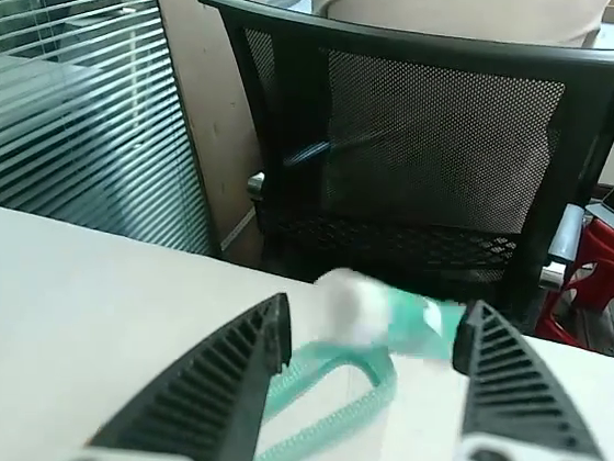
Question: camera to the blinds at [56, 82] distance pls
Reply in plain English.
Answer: In this image, the depth of the blinds at [56, 82] is roughly 74.0 centimetres.

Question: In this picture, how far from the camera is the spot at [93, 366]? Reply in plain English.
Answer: The scene depth at the spot at [93, 366] is 41.9 centimetres.

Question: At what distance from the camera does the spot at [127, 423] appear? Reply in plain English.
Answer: The spot at [127, 423] sits 8.8 centimetres from the camera.

